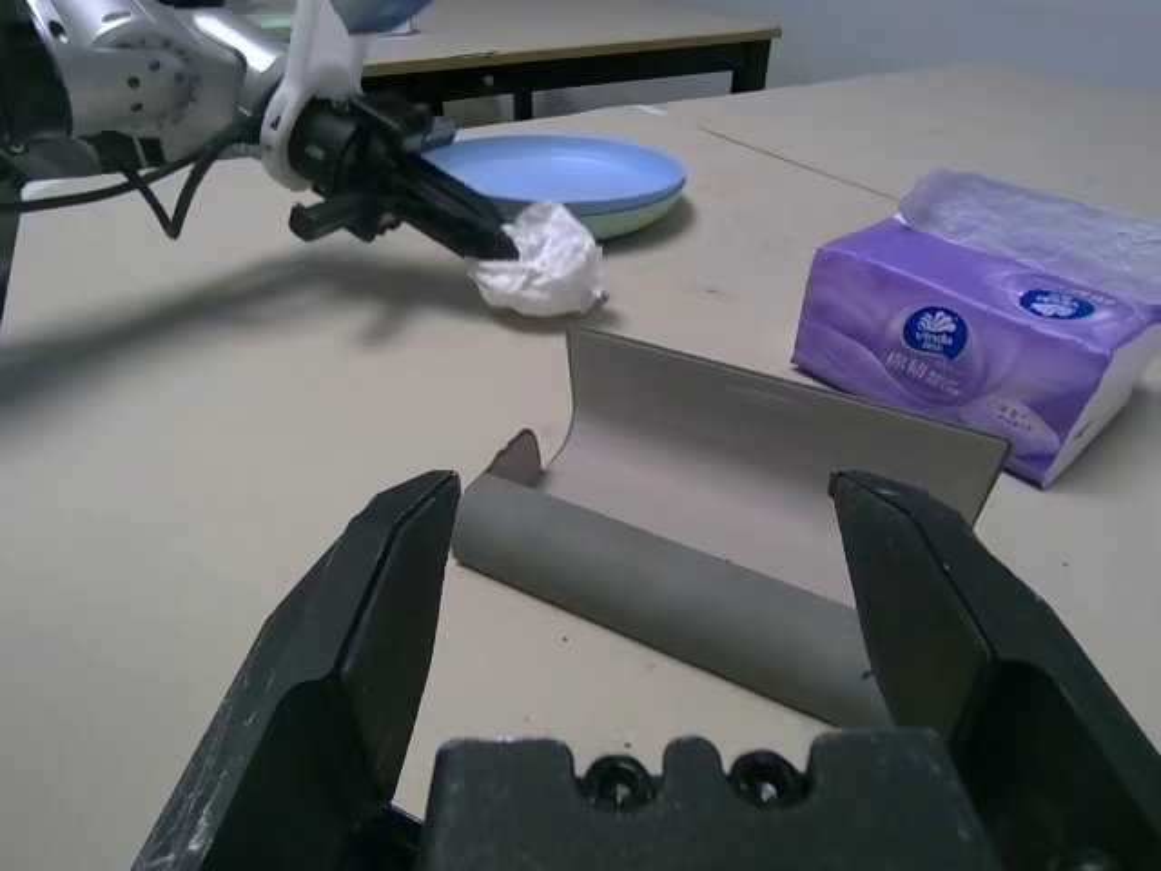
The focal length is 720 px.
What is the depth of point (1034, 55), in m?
1.13
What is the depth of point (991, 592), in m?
0.08
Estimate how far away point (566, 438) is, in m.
0.30
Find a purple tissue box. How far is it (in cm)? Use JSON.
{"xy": [926, 325], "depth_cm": 29.3}
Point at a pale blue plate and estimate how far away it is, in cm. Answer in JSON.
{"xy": [599, 176], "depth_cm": 56.9}
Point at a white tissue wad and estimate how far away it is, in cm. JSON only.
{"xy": [554, 280], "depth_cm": 35.6}
